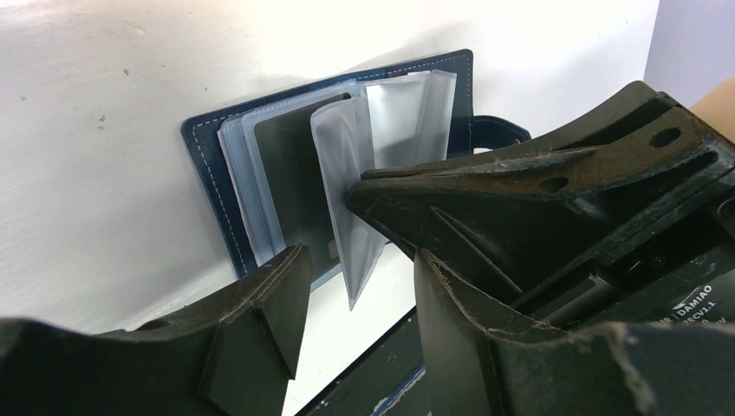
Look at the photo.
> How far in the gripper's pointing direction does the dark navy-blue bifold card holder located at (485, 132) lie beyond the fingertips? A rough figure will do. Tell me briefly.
Something like 116 mm.
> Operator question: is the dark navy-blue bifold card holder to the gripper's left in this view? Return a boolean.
false
